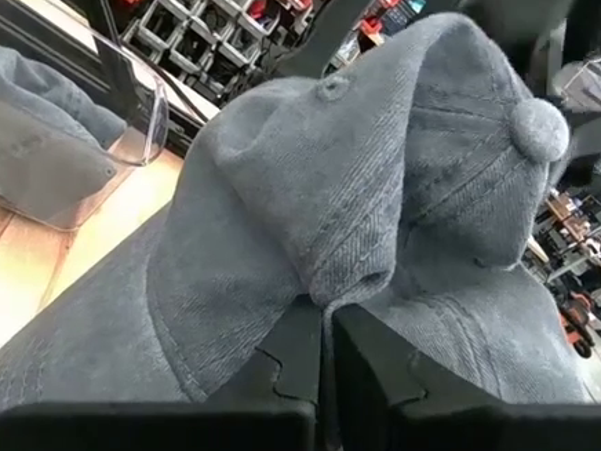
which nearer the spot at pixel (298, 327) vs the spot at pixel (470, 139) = spot at pixel (298, 327)
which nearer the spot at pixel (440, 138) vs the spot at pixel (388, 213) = spot at pixel (388, 213)
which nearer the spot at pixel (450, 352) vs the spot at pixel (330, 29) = spot at pixel (450, 352)
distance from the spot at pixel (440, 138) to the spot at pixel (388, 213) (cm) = 4
